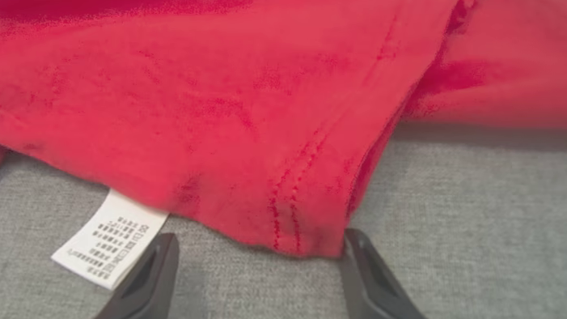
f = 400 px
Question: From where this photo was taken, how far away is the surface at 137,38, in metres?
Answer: 0.155 m

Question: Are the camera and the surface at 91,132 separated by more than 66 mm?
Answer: Yes

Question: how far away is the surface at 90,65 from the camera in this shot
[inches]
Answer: 5.9 in

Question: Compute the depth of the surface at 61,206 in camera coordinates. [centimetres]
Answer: 13.2 cm

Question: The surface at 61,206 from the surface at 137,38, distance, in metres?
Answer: 0.069 m

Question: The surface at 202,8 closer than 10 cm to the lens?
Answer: No

